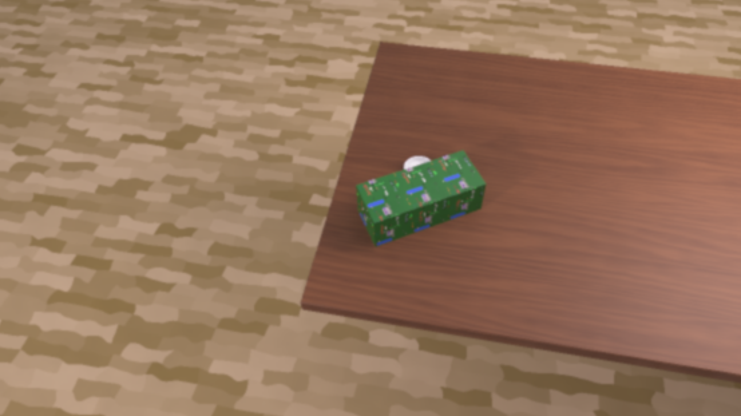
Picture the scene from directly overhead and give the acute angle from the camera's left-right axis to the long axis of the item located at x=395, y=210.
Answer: approx. 21°
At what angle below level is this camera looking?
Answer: approx. 54°
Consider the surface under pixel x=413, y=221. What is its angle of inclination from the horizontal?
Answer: approx. 90°
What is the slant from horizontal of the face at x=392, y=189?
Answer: approx. 0°
